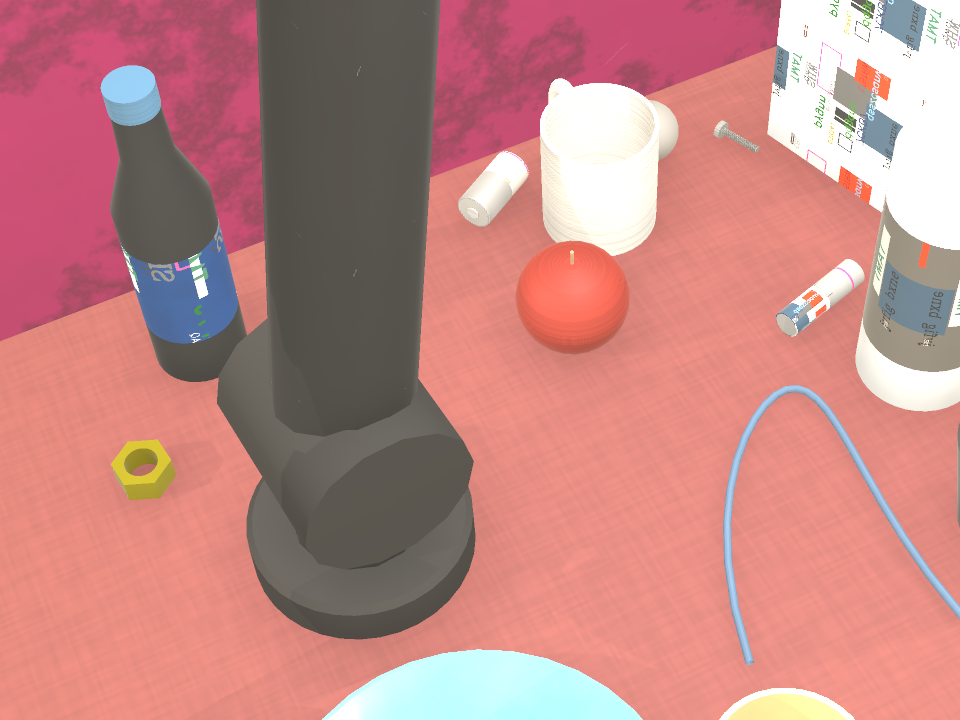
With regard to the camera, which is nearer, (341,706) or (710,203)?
(341,706)

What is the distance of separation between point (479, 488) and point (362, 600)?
120 mm

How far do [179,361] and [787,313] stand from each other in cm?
38.6

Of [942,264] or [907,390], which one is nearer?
[942,264]

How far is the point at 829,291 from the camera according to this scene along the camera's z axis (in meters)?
1.131

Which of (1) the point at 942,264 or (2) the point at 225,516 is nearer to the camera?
(1) the point at 942,264

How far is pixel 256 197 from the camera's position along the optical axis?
1404 mm

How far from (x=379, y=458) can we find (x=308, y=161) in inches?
7.42

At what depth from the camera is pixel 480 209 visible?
1.188 metres

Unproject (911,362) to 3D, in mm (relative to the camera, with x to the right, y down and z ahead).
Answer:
(257, 1, 1057)

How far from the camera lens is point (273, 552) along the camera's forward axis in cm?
101.1

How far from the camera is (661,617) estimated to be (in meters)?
1.012

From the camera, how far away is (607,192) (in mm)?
1132

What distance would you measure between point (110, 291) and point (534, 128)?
1.236 ft

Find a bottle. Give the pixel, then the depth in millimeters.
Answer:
(170, 235), 1026 millimeters

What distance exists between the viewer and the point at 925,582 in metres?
1.017

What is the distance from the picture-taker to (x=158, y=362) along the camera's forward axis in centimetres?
114.6

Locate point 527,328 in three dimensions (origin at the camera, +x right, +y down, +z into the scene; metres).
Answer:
(0.030, -0.020, 1.109)
